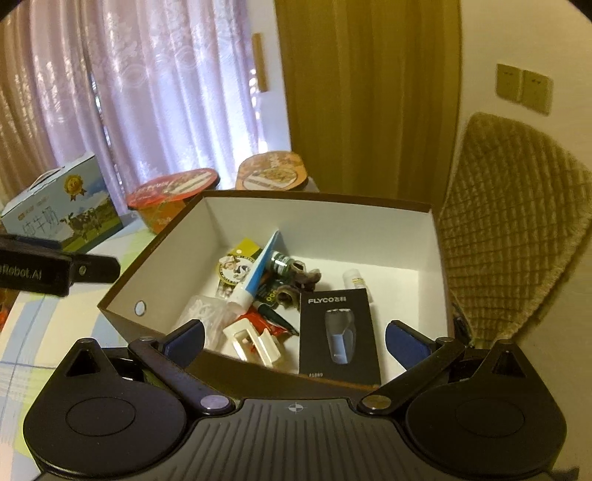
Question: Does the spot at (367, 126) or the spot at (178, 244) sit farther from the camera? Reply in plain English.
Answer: It's the spot at (367, 126).

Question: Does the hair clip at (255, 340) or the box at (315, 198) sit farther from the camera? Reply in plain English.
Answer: It's the box.

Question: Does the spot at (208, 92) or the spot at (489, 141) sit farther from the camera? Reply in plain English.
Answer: It's the spot at (208, 92).

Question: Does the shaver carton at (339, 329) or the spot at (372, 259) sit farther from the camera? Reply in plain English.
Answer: It's the spot at (372, 259).

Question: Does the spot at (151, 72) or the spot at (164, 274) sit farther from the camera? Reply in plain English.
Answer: It's the spot at (151, 72).

